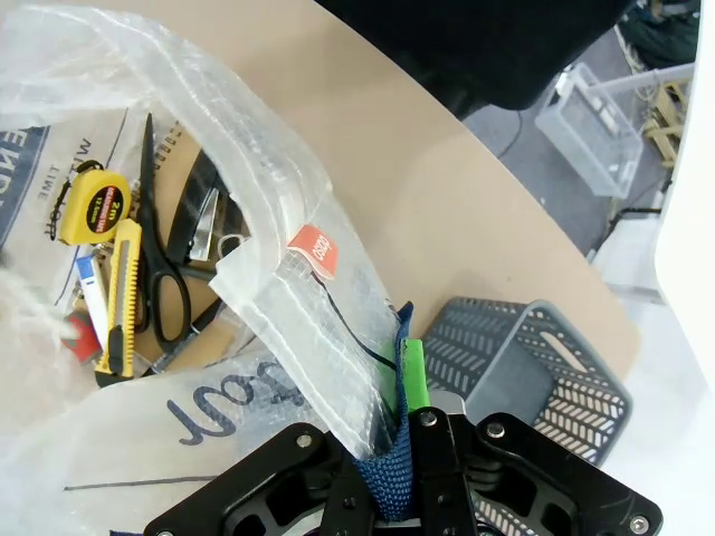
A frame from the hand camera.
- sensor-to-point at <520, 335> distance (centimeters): 44.3
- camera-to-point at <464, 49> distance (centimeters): 38.7
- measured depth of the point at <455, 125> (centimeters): 41.3
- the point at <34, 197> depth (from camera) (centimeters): 28.4
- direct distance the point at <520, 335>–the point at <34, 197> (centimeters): 53.3
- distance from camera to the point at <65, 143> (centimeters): 28.6
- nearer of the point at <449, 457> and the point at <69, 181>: point at <449, 457>
